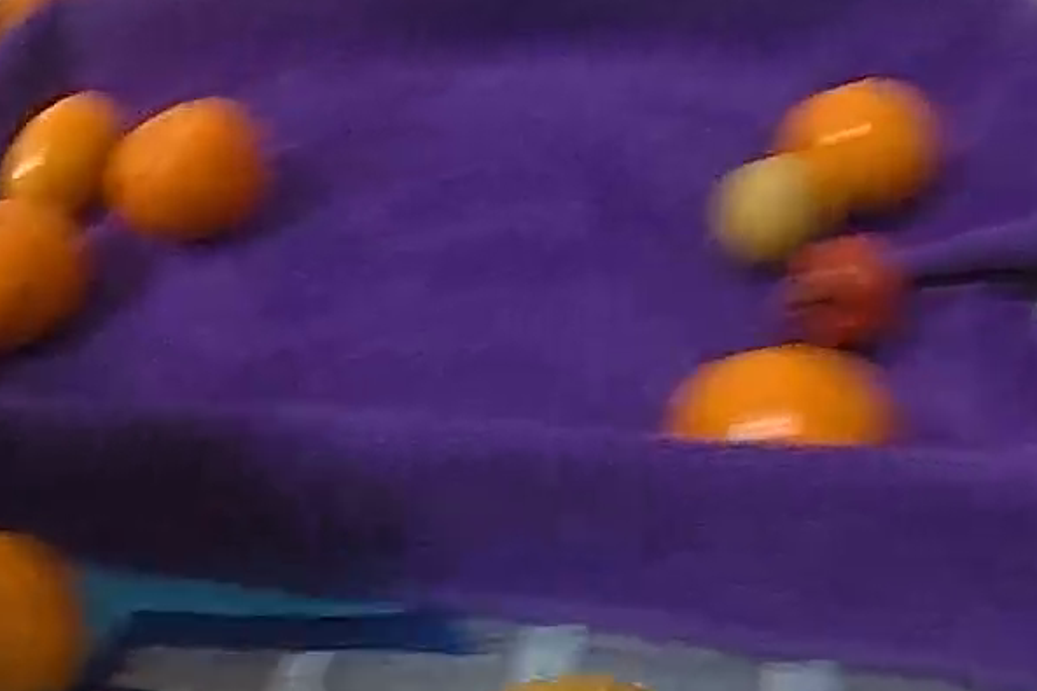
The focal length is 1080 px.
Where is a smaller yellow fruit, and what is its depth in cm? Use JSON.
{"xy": [766, 207], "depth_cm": 22.9}
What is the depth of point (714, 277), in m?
0.236
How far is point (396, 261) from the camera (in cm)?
25.0
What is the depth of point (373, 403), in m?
0.220
